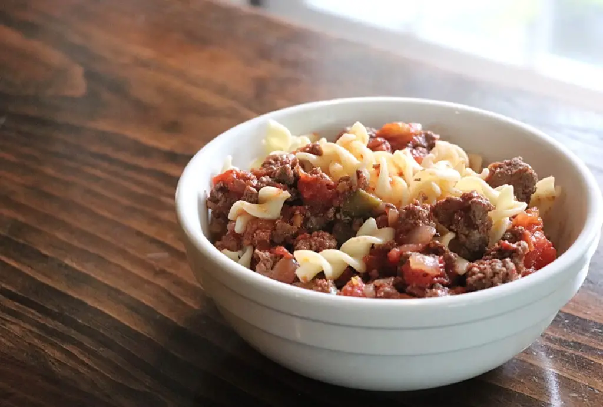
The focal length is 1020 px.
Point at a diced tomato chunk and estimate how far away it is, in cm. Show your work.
Position in the image: (534, 240)
Endpoints: (527, 209), (542, 268)
Size in pixels = sqrt((542 - 527)^2 + (268 - 209)^2) = 61 px
True size ≈ 2.1 cm
Depth = focal length * true size / size in pixels = 1020 * 2.1 / 61 = 35.1 cm
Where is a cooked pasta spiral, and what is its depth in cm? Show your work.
Position in the image: (343, 255)
Endpoints: (297, 274), (393, 230)
Size in pixels = sqrt((393 - 297)^2 + (274 - 230)^2) = 106 px
True size ≈ 3.6 cm
Depth = focal length * true size / size in pixels = 1020 * 3.6 / 106 = 34.6 cm
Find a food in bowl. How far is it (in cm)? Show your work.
Position in the image: (380, 214)
Endpoints: (206, 202), (542, 224)
Size in pixels = sqrt((542 - 206)^2 + (224 - 202)^2) = 337 px
True size ≈ 11.9 cm
Depth = focal length * true size / size in pixels = 1020 * 11.9 / 337 = 36.0 cm
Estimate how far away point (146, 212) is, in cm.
44.2
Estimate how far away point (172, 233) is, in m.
0.427
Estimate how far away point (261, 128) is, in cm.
41.8
